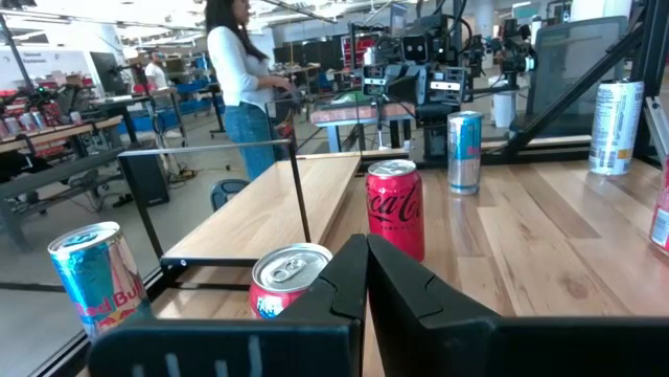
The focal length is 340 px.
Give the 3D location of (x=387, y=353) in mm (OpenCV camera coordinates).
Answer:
(12, 39, 81)

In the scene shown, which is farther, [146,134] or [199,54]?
[199,54]

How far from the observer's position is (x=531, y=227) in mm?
458

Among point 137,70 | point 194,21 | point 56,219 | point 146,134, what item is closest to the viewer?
point 56,219

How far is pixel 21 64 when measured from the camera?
3.245 m

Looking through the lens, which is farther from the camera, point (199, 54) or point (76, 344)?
point (199, 54)

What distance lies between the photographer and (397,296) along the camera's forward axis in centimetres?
6.9

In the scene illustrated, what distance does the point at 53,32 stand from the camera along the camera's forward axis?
3.900m

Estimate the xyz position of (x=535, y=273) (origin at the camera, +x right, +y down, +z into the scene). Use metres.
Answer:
(0.219, 0.090, 0.369)

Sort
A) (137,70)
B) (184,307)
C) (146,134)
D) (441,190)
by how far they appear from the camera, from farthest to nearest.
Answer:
(146,134) > (137,70) > (441,190) > (184,307)

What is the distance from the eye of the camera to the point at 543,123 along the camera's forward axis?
26.26 inches

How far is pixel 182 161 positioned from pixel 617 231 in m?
4.684

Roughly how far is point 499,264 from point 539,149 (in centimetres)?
43.1

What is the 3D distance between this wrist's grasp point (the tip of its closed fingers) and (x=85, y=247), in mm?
265

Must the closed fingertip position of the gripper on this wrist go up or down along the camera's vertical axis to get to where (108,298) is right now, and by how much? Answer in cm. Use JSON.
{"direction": "down", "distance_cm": 7.1}

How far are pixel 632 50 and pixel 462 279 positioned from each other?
54.1 centimetres

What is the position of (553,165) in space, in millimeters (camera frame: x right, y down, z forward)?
(428, -50, 664)

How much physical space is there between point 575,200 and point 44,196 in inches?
169.02

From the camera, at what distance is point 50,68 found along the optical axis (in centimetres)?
373.7

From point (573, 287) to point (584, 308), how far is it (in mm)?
32

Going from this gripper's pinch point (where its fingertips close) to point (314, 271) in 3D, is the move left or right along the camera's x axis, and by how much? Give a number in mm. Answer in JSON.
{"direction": "left", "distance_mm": 24}

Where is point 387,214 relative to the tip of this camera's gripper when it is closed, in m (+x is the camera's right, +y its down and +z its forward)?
(0.046, 0.006, 0.265)

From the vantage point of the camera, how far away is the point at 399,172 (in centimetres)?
36.5

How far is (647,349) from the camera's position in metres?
0.036

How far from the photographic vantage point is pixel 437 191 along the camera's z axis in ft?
2.042

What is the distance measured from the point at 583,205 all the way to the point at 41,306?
2603 millimetres

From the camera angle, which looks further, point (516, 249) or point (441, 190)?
point (441, 190)
